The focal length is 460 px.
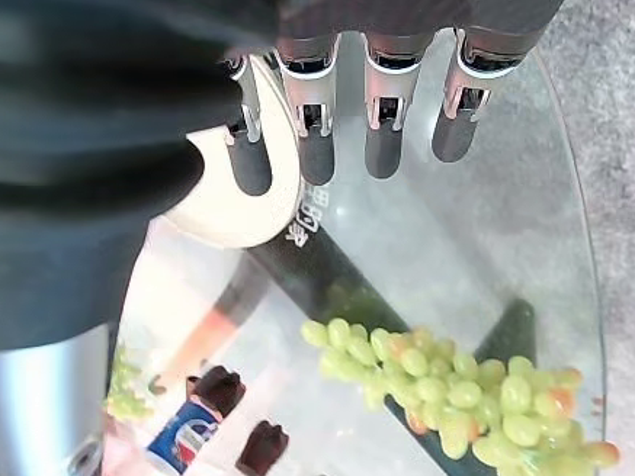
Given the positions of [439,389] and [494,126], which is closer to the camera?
[494,126]

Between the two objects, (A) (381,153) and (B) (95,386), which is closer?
(B) (95,386)

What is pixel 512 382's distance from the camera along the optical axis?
32.5cm

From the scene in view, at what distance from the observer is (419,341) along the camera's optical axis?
373 mm

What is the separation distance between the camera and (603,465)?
31.5cm

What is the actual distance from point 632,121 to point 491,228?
42.5 cm

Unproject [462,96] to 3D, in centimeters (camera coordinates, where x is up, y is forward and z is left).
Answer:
(3.6, 12.0, -3.7)

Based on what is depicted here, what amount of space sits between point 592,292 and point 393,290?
15.3cm

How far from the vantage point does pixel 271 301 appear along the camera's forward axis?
48.7 cm

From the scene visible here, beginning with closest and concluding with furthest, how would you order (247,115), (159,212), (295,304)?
(159,212), (247,115), (295,304)

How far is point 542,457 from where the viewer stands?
316 mm

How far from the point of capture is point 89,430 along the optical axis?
80 mm

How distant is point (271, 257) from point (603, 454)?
31.8 centimetres

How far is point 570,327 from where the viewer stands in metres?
0.33

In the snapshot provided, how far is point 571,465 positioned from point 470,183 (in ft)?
0.70

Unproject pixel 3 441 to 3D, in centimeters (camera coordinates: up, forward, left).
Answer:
(-3.1, 6.9, 4.7)

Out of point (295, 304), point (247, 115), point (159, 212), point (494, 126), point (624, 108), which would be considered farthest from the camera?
point (624, 108)

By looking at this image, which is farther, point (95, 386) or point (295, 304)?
point (295, 304)

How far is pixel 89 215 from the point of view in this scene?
5.1 centimetres

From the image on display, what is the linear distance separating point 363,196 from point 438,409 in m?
0.18

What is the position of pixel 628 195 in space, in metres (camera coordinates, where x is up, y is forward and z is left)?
(0.061, 0.648, -0.449)

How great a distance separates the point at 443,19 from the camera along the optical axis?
0.07 m

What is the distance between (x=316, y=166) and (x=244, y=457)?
62.1cm
